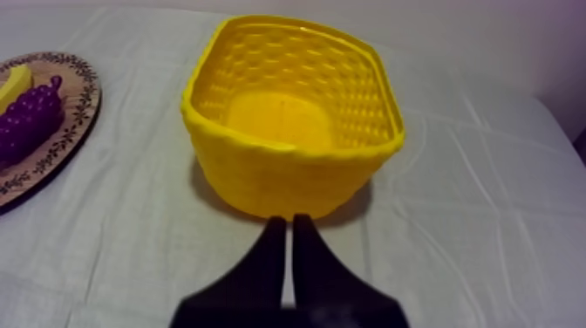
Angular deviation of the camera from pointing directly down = 43 deg
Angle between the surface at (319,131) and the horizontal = 1 deg
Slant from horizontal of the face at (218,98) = 77 deg
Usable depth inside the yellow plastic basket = 0.104 m
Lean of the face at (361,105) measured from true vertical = 17 deg
